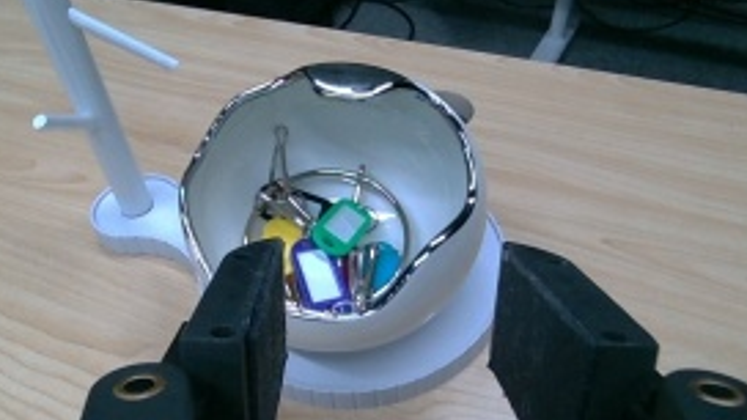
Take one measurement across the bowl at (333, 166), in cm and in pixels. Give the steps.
Physical size ~ 13.6 cm
Opposite edges: (218, 113), (457, 289)
Size in pixels = sqrt((457 - 218)**2 + (289 - 113)**2) = 297 px
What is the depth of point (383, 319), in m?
0.237
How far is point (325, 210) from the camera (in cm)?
32.1
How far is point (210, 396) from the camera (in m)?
0.076
